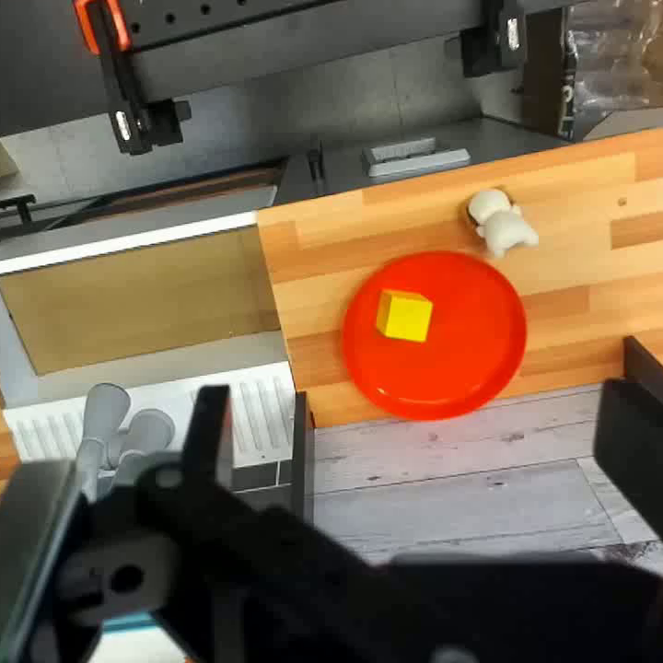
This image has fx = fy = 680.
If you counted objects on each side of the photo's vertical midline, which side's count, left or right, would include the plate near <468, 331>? right
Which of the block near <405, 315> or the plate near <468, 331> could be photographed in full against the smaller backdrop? the block
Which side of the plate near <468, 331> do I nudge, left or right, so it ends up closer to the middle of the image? right
